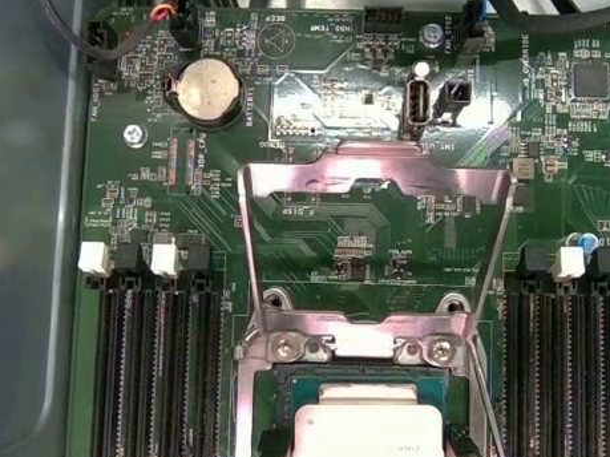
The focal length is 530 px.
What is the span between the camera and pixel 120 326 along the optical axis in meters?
0.164

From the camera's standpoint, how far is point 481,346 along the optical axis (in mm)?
158

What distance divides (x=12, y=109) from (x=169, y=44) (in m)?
0.055

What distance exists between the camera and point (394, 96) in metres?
0.169

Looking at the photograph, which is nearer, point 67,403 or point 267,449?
point 267,449

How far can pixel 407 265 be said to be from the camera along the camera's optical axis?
0.163 metres

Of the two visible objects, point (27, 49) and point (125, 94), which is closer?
point (27, 49)

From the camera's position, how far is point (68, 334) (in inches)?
6.51

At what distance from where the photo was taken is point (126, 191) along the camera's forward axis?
17.1 centimetres

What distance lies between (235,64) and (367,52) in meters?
0.043

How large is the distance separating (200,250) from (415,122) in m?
0.074

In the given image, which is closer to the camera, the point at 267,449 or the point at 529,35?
the point at 267,449

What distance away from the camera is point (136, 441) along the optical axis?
0.528ft

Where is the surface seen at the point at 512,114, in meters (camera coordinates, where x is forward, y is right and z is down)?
(0.166, 0.067, -0.036)

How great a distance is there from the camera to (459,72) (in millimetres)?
169

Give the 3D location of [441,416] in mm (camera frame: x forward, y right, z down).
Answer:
(150, 40, 55)

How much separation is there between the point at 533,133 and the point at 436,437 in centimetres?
9.8

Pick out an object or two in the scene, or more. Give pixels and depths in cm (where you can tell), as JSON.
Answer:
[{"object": "cpu cover", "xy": [371, 172]}, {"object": "motherboard", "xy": [604, 180], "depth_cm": 16.2}]
